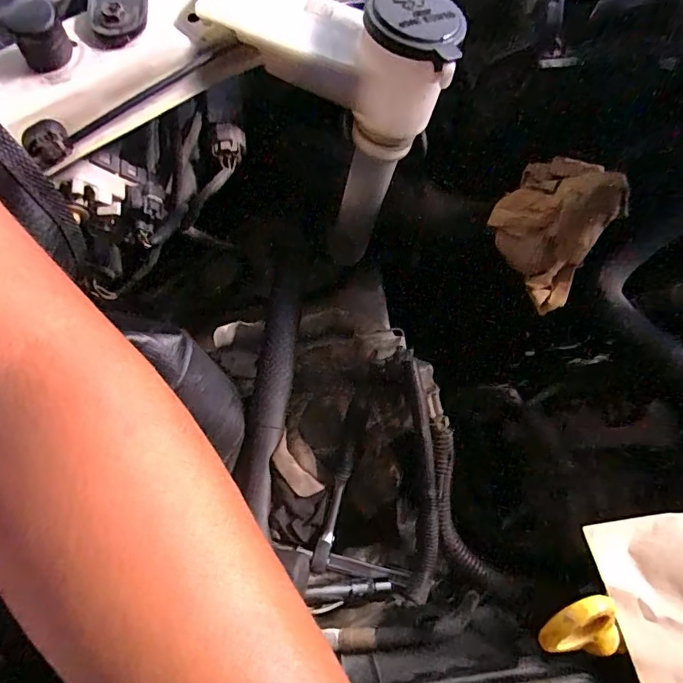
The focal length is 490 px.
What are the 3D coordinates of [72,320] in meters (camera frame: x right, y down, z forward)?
(-0.094, -0.007, 0.172)

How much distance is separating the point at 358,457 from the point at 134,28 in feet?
0.968

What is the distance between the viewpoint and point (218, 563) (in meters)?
0.159

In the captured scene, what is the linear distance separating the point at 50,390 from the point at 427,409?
0.239 meters

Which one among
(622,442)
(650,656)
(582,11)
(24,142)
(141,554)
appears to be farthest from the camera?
(622,442)

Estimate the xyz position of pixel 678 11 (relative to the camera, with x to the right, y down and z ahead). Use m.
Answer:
(0.188, -0.184, 0.273)

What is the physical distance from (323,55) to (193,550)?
24.3 cm

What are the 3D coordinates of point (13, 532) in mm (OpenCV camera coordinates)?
(-104, 61, 155)

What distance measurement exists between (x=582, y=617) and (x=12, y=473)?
0.206 meters

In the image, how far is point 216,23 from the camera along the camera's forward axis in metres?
0.259

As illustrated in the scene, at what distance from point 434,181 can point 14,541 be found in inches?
14.08

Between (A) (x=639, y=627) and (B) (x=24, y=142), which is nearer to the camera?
(A) (x=639, y=627)

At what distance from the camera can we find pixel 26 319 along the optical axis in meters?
0.160

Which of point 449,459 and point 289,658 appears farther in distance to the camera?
point 449,459

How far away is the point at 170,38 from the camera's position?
0.857 feet

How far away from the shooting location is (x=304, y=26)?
0.872 feet

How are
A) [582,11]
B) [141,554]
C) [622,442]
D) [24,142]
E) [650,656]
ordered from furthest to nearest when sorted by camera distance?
[622,442] > [582,11] > [24,142] > [650,656] > [141,554]

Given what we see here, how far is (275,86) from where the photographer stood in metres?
0.363

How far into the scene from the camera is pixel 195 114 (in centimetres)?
39.0

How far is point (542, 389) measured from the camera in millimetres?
403

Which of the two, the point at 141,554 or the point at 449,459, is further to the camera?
the point at 449,459

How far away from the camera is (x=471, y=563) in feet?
1.154

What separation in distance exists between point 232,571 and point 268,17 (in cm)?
27.3
